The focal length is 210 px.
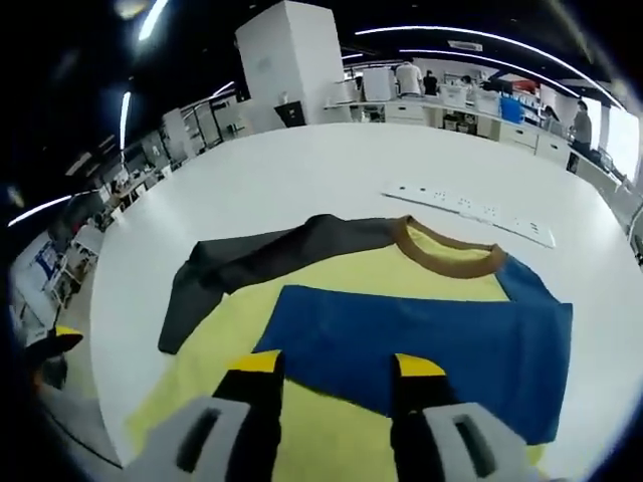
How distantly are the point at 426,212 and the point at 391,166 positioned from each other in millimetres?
182

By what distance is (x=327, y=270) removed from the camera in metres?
0.22

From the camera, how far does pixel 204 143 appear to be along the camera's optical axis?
460.7 cm

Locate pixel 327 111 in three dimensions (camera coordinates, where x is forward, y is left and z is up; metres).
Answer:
(2.292, 0.082, 1.899)

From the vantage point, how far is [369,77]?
5.093ft

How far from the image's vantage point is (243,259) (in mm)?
238

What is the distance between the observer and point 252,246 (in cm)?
24.8

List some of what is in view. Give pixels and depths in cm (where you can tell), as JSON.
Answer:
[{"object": "blue band", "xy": [422, 341]}, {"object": "shirt", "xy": [332, 276], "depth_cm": 21.3}, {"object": "grey sleeve", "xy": [251, 263], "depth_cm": 23.7}, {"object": "brown collar", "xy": [447, 263], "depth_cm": 19.7}, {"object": "long white strip", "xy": [472, 213], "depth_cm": 25.5}]

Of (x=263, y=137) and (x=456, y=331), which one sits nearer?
(x=456, y=331)

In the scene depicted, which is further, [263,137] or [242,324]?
[263,137]

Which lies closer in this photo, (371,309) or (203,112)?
(371,309)

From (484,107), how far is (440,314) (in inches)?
88.52

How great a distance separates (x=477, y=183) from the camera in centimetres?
31.6

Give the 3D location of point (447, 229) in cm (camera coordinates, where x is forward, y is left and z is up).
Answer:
(24.0, -14.6, 3.5)

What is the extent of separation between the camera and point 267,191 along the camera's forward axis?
40.7 cm

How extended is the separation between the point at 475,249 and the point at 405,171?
0.778 ft

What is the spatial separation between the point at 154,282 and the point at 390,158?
0.55m

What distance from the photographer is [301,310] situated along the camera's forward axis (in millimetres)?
189
